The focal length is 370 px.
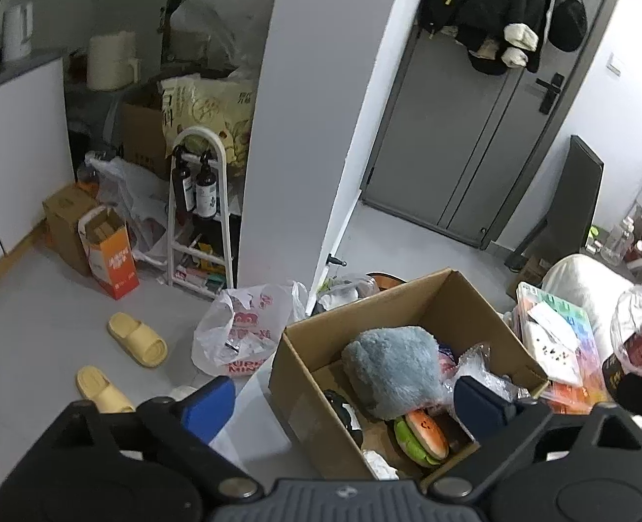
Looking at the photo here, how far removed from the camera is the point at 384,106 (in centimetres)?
148.9

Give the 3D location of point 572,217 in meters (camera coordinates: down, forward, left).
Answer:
(-0.210, 1.301, -1.071)

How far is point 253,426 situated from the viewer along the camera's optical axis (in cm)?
30.2

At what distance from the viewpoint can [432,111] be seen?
155.4cm

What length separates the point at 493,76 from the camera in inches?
53.03

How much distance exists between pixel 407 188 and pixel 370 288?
85.2 cm

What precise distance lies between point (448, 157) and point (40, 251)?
6.302ft

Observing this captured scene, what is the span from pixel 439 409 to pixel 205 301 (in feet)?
3.51

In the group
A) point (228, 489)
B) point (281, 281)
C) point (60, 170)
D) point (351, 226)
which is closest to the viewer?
point (228, 489)

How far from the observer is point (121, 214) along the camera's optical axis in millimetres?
1153

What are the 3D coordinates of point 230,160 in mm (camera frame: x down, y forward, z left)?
(-264, 917, 239)

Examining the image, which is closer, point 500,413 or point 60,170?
point 500,413

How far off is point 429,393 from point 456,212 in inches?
67.11

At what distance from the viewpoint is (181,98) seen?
2.784 feet

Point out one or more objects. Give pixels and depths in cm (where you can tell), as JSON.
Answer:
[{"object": "crinkled clear plastic bag", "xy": [478, 366]}, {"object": "open cardboard box", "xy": [441, 293], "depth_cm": 37.8}, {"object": "colourful compartment organizer", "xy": [586, 353], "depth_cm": 37.2}, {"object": "watermelon-slice soft toy", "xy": [424, 437], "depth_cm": 27.4}, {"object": "grey-blue plush", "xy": [392, 368], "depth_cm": 27.5}]

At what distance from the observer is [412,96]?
1.54 m

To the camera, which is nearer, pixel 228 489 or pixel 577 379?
pixel 228 489

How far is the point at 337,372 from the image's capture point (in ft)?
1.14
